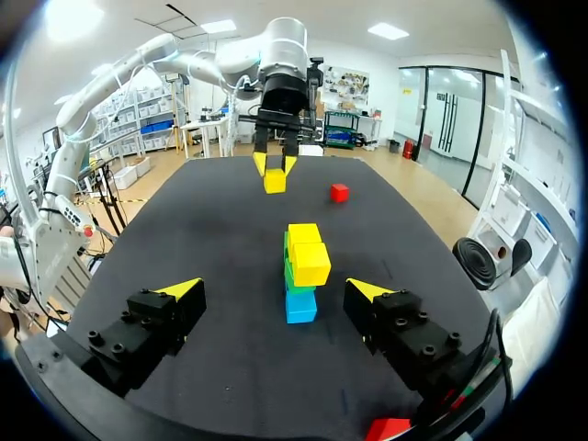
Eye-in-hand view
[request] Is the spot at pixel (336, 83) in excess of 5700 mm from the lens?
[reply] nope
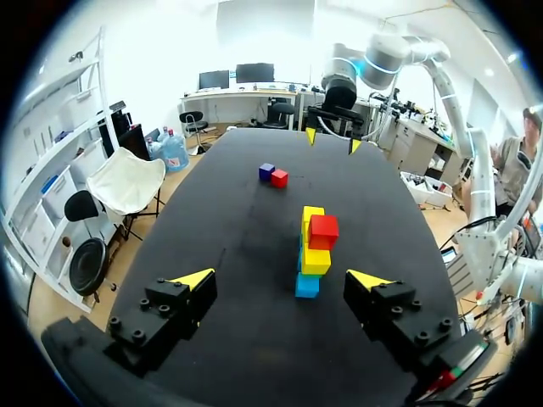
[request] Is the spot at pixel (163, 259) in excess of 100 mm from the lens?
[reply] yep
